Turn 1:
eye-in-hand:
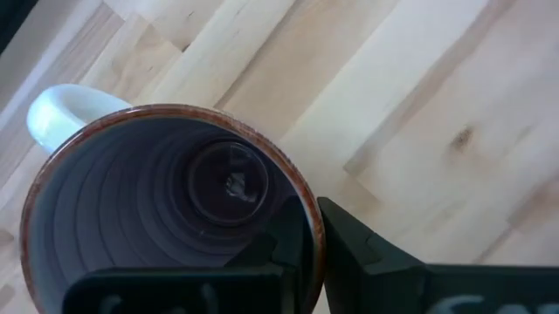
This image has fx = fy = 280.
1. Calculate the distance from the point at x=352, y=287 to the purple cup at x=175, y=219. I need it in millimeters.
105 millimetres
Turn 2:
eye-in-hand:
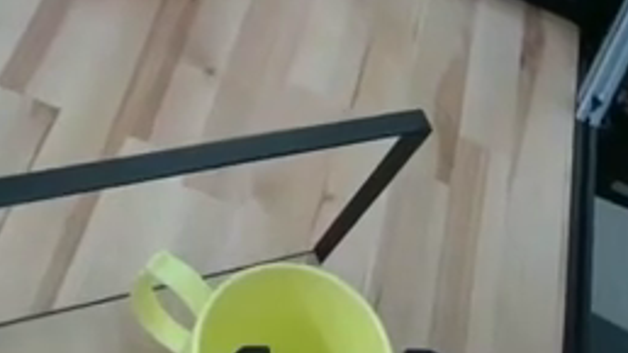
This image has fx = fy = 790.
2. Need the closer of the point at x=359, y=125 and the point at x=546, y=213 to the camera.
the point at x=359, y=125
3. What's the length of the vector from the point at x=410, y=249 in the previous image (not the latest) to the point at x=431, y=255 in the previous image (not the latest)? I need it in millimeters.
15 millimetres
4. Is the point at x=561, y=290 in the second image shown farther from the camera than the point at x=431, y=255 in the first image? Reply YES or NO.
YES
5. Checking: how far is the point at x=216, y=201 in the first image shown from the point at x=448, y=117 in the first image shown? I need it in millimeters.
159 millimetres
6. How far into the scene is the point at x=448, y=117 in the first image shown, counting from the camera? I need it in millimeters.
187 millimetres
